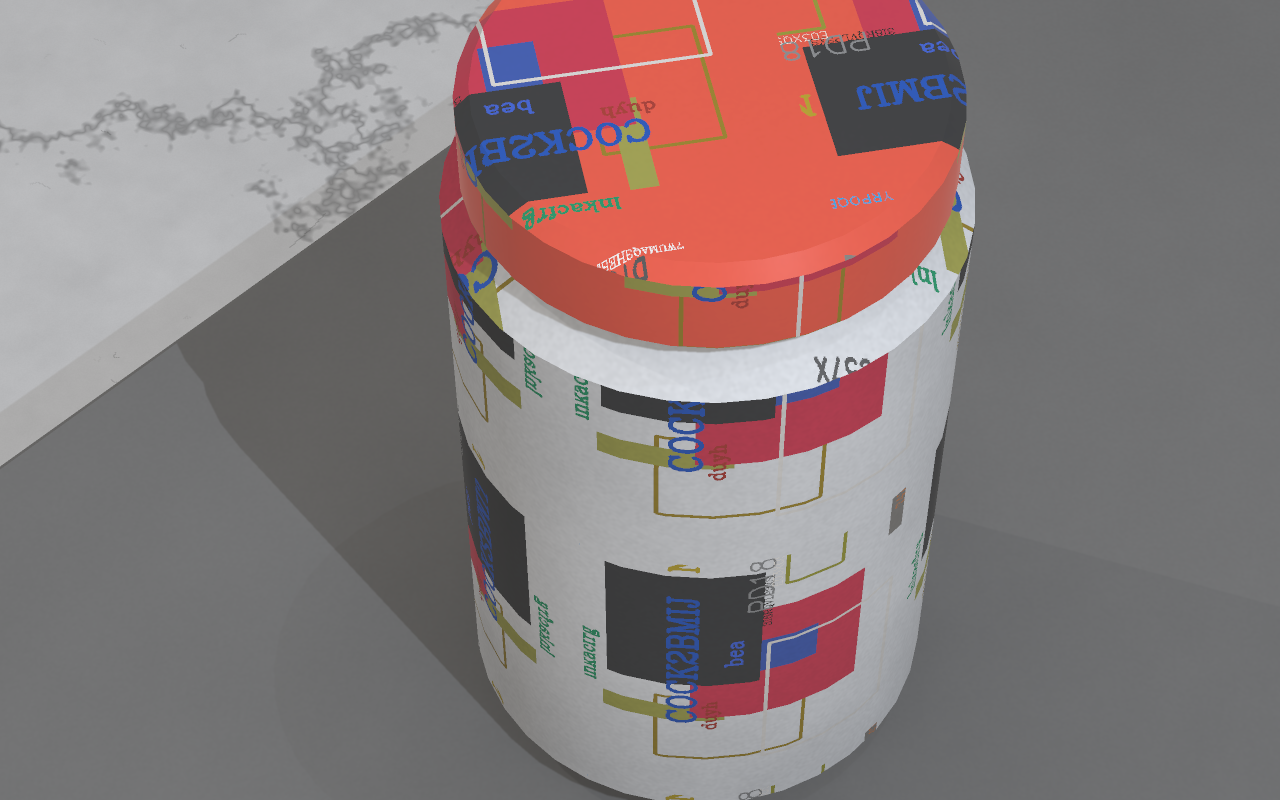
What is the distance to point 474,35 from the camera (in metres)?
0.340

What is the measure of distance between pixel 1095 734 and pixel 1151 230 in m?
0.104

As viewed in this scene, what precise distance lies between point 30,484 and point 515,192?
6.10 inches

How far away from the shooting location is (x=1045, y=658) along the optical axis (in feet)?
1.398

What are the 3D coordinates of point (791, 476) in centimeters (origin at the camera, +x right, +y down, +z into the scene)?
(1.9, 1.0, 34.3)

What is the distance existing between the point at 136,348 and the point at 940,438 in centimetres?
115.2

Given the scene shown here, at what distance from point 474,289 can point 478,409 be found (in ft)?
0.079

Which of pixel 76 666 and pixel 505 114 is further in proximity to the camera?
pixel 76 666

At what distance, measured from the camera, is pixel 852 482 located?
35.1 centimetres

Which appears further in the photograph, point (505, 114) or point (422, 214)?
point (422, 214)

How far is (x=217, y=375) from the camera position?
0.461 meters

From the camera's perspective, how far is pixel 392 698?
0.422 meters

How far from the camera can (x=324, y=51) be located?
1618 mm

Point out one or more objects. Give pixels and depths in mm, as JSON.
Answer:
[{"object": "jar", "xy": [703, 372], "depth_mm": 328}]

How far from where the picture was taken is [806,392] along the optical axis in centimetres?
33.0

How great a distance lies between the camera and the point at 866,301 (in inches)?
12.90

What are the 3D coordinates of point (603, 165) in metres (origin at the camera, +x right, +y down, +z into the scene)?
(-0.004, -0.028, 0.325)

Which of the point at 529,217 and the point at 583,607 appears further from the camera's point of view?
the point at 583,607
